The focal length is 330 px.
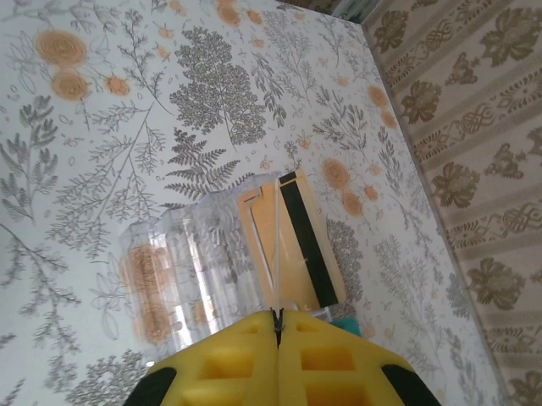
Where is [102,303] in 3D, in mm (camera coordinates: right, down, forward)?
(-126, 74, 241)

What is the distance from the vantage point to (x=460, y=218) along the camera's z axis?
466 mm

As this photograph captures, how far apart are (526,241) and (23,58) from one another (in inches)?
22.03

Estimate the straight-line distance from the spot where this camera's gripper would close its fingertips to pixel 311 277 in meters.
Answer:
0.12

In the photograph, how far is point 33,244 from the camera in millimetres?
235

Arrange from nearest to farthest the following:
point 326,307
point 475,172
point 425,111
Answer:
point 326,307 < point 475,172 < point 425,111

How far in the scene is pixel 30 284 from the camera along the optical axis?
0.23 metres

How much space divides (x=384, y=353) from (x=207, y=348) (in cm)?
3.7

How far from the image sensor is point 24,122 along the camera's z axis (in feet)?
0.85

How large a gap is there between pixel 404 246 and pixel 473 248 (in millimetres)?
122

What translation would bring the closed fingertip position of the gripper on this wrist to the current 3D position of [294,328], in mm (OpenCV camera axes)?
(4, -5, -14)

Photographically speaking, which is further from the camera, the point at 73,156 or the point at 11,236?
the point at 73,156

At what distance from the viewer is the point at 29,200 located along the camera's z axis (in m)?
0.24

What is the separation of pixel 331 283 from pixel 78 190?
8.19 inches

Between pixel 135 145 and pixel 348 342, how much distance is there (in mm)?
278

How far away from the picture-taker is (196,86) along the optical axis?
13.82 inches

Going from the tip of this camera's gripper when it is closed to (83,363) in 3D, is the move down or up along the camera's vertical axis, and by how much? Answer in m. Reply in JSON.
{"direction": "down", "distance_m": 0.074}

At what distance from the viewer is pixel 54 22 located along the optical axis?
30.2cm

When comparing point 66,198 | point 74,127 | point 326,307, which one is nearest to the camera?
point 326,307

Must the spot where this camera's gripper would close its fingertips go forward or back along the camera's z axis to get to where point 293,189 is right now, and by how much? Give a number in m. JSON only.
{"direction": "forward", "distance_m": 0.133}

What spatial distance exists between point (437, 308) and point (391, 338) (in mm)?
89

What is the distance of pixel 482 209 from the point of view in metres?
0.44

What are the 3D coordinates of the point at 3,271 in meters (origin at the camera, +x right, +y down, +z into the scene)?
(-0.183, 0.046, 0.222)

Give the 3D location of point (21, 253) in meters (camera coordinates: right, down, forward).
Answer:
(-0.177, 0.036, 0.230)

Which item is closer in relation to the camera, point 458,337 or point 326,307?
point 326,307

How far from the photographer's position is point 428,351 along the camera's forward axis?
36.7 centimetres

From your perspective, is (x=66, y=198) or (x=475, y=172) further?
(x=475, y=172)
